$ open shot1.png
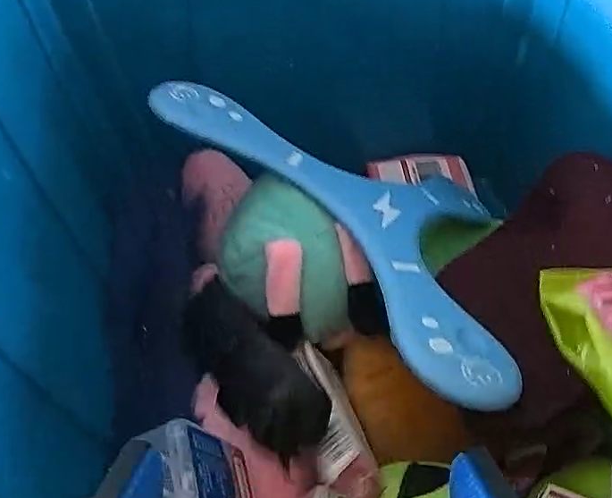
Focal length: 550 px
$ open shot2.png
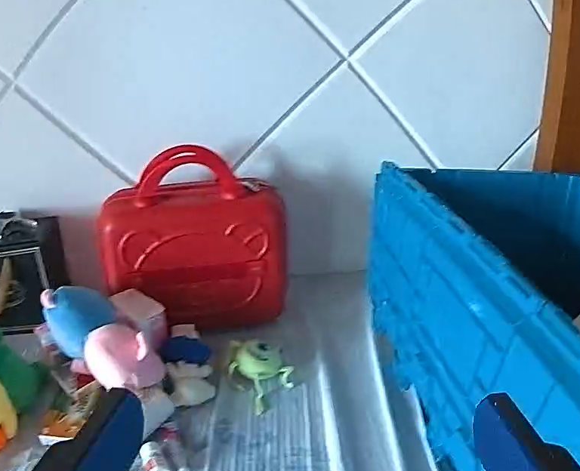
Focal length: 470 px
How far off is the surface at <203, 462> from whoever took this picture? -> 51.5 cm
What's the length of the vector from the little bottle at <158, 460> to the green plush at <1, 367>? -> 25.3 cm
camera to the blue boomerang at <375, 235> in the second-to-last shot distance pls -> 28.8 cm
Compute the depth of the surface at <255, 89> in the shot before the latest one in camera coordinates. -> 38.3 cm
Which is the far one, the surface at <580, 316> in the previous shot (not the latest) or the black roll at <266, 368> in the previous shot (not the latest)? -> The black roll at <266, 368> in the previous shot (not the latest)
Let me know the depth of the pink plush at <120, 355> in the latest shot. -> 52.2 cm
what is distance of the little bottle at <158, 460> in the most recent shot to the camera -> 49.1 cm
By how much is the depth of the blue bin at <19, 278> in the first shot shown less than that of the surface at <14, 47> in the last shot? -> 44.2 cm
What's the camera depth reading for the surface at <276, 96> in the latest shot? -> 79.1 cm
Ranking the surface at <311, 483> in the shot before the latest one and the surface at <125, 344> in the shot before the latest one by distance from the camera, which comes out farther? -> The surface at <125, 344> in the shot before the latest one
